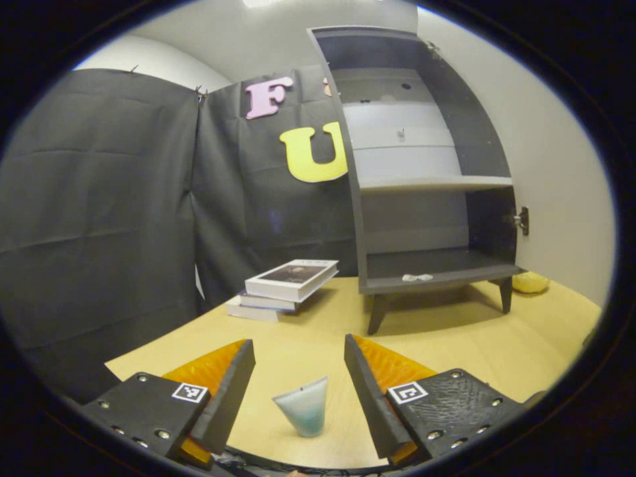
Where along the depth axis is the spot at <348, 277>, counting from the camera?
~0.464 metres

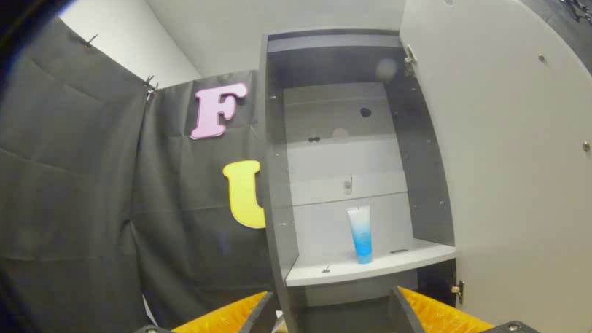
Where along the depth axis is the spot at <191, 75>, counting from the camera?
~2.468 metres

